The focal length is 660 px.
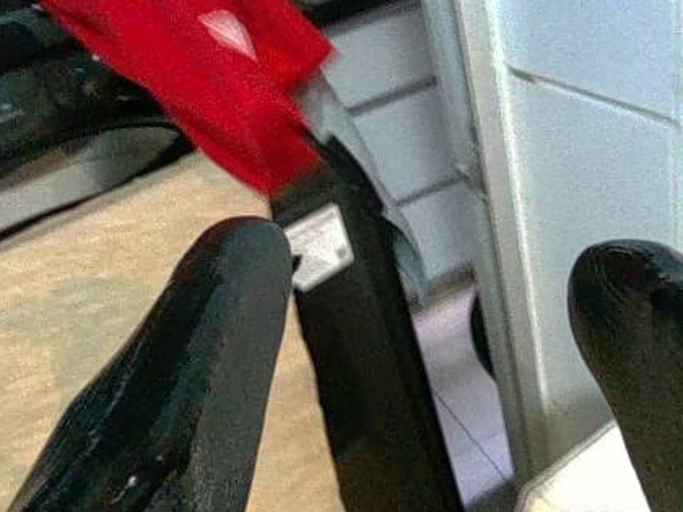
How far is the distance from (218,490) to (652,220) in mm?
276

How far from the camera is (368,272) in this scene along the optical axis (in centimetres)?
43.4

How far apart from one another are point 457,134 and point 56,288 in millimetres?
255

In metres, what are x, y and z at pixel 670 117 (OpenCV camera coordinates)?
(0.136, -0.057, 0.256)

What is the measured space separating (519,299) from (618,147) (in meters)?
0.17

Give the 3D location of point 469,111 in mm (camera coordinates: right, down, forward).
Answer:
(77, -88, 385)

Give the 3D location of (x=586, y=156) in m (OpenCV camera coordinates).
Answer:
(0.123, -0.050, 0.317)

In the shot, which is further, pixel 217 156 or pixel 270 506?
pixel 270 506

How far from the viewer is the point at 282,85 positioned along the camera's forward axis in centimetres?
41.5

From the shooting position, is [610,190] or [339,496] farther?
[339,496]

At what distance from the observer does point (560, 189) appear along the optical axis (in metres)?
0.35

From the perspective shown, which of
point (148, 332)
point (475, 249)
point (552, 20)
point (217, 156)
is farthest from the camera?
point (475, 249)

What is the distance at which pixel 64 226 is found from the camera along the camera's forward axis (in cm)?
37.7

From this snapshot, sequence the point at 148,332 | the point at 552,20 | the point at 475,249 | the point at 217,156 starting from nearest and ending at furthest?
the point at 148,332, the point at 552,20, the point at 217,156, the point at 475,249

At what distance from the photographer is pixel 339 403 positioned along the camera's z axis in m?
0.48

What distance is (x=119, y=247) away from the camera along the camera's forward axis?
0.38 m

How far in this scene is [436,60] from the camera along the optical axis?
393mm

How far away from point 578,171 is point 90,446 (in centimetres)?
31.2

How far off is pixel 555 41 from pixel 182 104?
0.20 meters

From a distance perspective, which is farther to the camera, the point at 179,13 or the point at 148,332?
the point at 179,13

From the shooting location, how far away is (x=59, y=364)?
388 millimetres

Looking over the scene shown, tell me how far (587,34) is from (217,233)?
0.794ft

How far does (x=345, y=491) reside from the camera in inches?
20.42
